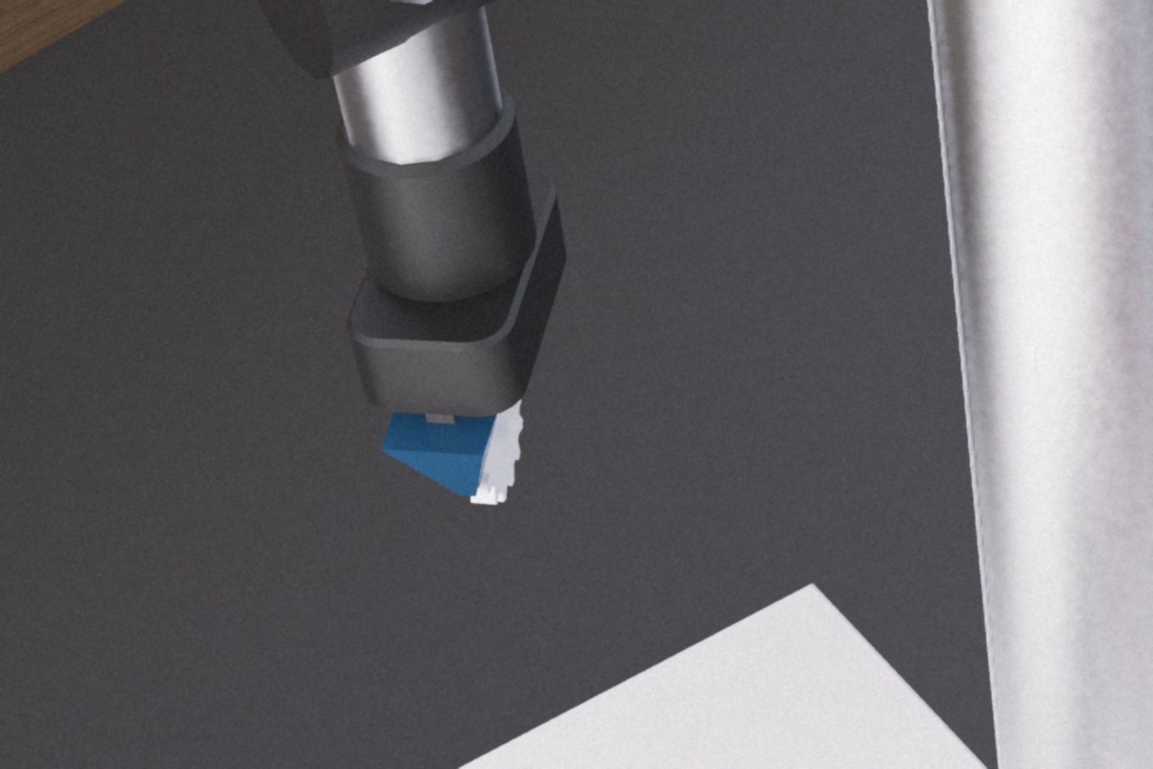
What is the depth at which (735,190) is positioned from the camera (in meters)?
2.50

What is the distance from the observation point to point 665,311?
2.33 meters

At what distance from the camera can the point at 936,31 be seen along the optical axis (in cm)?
32.1

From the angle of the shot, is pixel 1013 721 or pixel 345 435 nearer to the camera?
pixel 1013 721

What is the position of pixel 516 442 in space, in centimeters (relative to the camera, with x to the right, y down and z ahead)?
(-2.3, 2.3, 77.2)

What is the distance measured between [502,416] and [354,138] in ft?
0.51

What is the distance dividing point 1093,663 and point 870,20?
2456mm

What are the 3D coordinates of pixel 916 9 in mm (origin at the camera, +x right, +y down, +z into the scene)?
(472, -521, 2753)

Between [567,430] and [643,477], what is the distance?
0.414 ft

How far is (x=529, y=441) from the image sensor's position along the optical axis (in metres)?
2.19

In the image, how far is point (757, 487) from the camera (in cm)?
206.8

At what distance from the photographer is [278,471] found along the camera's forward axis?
223.5cm

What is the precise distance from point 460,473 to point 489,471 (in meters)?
0.04

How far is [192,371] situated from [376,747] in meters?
0.70

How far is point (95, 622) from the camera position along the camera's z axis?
209.8 cm

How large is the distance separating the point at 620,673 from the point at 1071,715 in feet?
5.00

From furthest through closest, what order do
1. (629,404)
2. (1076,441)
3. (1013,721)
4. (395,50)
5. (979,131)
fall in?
(629,404), (395,50), (1013,721), (1076,441), (979,131)

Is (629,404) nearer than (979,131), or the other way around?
(979,131)

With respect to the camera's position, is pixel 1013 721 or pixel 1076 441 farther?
pixel 1013 721

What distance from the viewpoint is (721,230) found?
2.43 meters

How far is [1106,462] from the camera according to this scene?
1.148 feet

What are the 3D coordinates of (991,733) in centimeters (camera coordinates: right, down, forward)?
(36.9, 31.0, 176.5)

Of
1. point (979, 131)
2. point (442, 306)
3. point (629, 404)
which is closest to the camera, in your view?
point (979, 131)
